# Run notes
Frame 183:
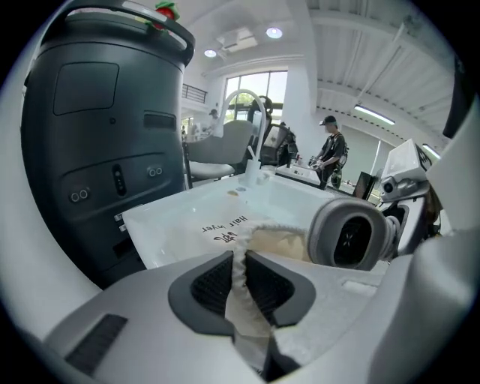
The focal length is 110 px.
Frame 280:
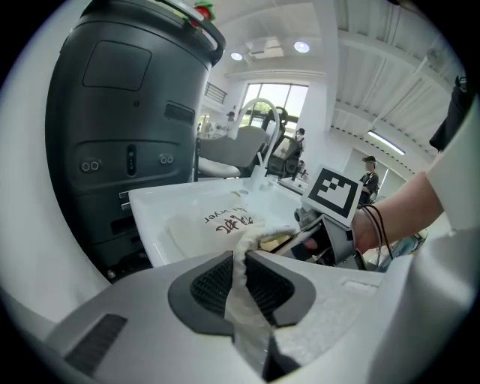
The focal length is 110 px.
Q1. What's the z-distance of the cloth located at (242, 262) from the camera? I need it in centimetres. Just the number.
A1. 9.7

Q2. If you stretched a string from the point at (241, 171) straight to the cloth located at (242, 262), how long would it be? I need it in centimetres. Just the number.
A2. 101.9

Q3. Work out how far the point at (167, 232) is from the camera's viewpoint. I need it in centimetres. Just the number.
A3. 16.6

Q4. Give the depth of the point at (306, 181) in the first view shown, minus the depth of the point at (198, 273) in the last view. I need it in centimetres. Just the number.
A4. 87.5

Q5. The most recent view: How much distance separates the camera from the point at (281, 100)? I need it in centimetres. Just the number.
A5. 438.1

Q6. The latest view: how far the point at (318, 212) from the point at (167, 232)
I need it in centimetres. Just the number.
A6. 22.6

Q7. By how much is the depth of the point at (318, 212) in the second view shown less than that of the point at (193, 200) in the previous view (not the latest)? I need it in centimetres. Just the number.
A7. 17.9

